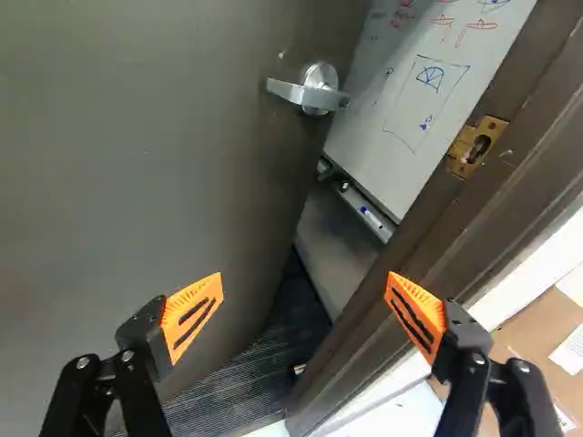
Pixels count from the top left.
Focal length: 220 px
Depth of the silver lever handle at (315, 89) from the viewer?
Approx. 31.0 cm
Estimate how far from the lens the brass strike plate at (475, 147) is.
Approx. 25.6 cm
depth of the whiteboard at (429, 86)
Approx. 60.6 cm
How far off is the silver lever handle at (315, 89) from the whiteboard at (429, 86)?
Approx. 50.0 cm
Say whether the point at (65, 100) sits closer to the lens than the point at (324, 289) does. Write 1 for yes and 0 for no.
1
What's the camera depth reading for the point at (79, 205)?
Approx. 27.8 cm
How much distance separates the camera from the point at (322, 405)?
Approx. 58.5 cm
